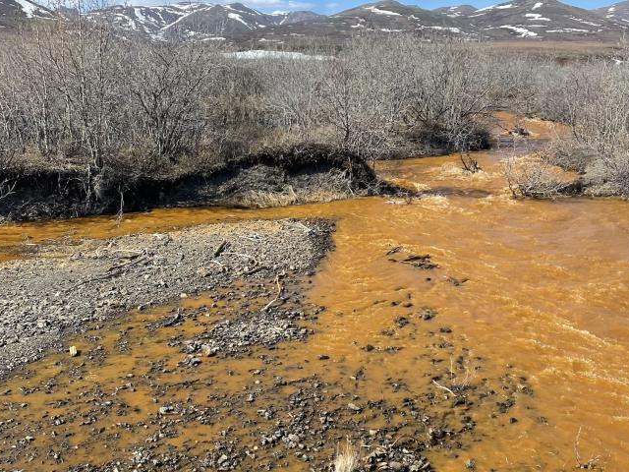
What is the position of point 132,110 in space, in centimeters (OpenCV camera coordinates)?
(-536, -369, 1616)

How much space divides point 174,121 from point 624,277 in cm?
1234

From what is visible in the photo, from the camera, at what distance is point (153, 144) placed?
622 inches

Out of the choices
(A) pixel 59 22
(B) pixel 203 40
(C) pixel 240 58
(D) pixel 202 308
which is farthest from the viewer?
(C) pixel 240 58

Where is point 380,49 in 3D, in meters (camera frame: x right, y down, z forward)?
(3.29, -9.23, 27.08)

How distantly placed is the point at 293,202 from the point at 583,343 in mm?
9176

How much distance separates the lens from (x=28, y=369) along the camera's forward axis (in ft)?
21.0

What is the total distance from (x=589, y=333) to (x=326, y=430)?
167 inches

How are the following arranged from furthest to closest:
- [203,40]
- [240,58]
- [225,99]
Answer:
[240,58]
[225,99]
[203,40]

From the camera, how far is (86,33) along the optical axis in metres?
14.1

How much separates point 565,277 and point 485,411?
15.0 feet

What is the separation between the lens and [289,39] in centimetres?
6504

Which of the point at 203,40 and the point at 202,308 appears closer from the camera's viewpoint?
the point at 202,308

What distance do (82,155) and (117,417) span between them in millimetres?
10878

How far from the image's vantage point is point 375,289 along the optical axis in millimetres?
8918

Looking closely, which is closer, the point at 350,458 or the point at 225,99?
the point at 350,458

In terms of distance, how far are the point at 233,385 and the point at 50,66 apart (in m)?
12.0

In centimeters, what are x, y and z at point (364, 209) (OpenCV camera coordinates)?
(128, -67, 1411)

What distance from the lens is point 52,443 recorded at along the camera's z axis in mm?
5082

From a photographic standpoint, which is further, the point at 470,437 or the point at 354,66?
the point at 354,66

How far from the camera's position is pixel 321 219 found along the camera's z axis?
43.0 ft

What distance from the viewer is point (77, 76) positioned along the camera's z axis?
1414cm

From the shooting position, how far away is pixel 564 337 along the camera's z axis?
24.1ft
